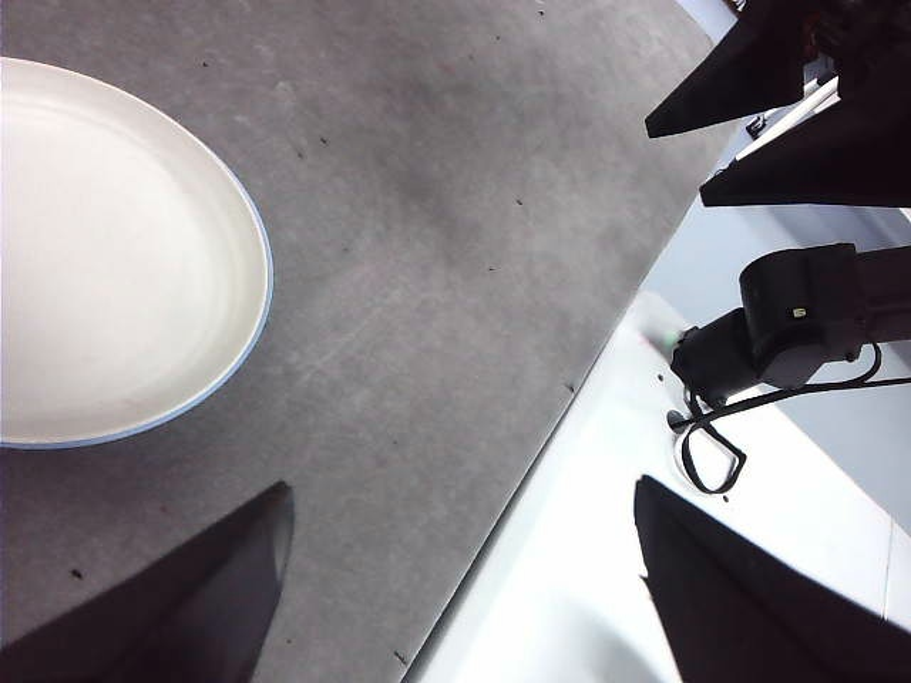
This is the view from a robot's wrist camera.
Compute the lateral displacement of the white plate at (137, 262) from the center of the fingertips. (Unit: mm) 171 to the left
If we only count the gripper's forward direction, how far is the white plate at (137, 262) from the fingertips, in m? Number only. 0.225
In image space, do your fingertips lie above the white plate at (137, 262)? no
